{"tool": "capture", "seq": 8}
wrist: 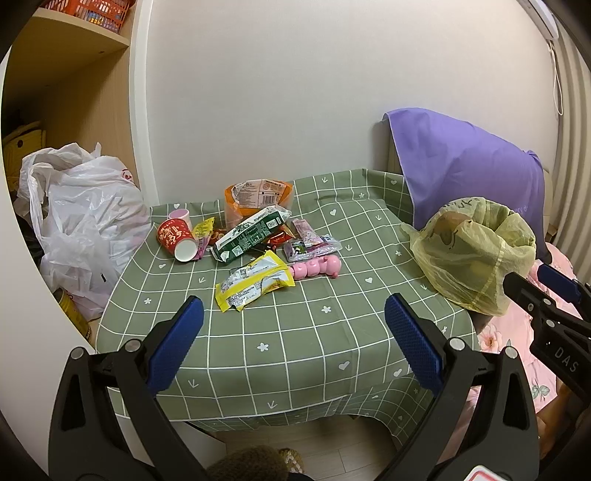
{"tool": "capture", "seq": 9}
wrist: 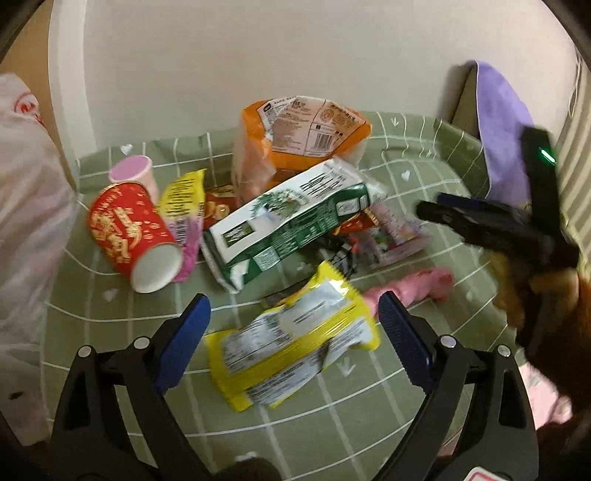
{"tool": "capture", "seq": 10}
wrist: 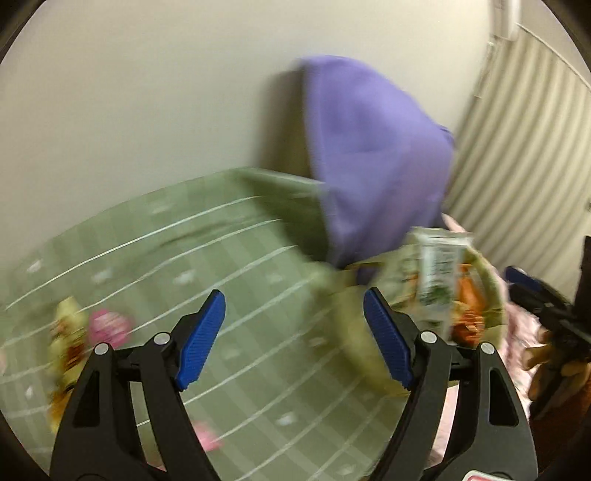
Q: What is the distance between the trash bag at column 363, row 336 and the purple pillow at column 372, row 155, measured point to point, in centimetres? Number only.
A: 24
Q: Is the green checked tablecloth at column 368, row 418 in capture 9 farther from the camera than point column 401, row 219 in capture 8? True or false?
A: False
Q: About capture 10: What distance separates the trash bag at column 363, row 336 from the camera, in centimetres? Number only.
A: 23
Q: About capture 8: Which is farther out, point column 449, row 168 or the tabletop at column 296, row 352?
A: point column 449, row 168
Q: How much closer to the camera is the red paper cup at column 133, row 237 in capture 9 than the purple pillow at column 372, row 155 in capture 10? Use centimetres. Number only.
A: 16
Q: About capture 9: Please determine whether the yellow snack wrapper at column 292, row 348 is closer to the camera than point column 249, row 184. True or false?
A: True
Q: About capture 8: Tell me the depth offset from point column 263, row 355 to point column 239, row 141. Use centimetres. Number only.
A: 22
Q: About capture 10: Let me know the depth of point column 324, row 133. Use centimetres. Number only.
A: 27
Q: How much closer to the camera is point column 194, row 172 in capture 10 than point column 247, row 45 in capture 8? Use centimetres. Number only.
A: 10
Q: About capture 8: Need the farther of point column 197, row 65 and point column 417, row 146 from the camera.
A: point column 417, row 146
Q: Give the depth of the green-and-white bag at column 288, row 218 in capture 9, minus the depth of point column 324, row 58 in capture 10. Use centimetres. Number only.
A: -4
